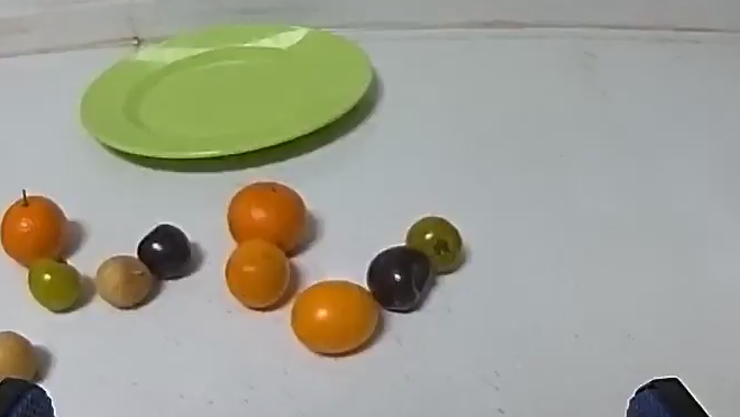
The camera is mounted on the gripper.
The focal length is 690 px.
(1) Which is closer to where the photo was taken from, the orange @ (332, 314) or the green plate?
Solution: the orange
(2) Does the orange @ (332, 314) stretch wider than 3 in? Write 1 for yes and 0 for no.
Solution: 0
